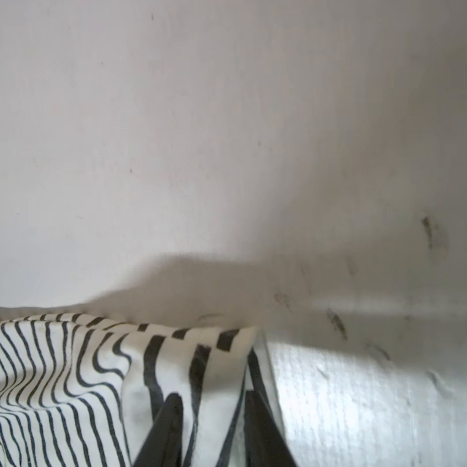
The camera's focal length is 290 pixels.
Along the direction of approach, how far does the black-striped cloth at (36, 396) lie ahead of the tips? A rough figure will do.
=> Around 7 centimetres
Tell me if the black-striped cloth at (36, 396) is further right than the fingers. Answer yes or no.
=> No
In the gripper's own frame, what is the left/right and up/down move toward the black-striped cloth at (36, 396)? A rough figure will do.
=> Left: 12 centimetres, down: 9 centimetres
